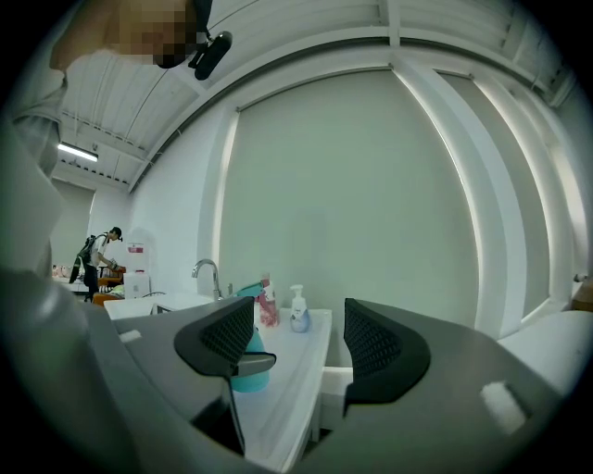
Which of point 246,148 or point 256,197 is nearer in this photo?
point 256,197

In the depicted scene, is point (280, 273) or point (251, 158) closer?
point (280, 273)

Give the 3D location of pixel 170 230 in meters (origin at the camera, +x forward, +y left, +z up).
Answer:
(0.915, 1.034, 0.030)

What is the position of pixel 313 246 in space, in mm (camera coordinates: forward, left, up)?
(662, -78, -62)

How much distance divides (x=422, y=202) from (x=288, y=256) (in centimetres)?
69.8

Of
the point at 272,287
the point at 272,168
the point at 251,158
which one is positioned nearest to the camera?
the point at 272,287

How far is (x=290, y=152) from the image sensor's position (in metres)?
0.791

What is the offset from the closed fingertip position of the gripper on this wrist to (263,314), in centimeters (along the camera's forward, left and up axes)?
(36.1, 11.8, -24.5)

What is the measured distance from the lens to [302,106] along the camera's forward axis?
2.725 ft

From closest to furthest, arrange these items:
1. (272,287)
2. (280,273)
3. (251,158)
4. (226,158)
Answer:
1. (272,287)
2. (280,273)
3. (251,158)
4. (226,158)

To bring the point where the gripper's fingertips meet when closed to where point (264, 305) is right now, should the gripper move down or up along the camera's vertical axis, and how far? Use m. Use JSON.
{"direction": "down", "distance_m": 0.209}

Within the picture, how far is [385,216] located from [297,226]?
1.381ft

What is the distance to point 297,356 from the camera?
305 millimetres

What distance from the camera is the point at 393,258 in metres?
0.532

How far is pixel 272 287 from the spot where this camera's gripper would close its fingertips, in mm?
430

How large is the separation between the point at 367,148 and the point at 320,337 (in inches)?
34.53

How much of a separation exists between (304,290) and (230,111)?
164.2 centimetres

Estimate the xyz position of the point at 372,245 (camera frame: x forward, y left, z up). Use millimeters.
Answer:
(572, -328, -53)

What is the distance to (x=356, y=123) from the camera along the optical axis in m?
0.671

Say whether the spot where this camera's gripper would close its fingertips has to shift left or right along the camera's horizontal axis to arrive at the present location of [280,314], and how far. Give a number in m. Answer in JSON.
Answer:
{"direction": "left", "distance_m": 0.061}

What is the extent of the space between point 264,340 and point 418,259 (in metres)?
0.680

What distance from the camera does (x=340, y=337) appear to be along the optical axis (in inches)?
21.65

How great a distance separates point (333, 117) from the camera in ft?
2.392

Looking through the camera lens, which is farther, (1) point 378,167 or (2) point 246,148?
(2) point 246,148

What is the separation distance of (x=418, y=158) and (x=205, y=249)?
1318 mm

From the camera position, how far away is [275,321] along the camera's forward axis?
0.472m

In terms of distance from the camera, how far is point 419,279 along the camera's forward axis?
478mm
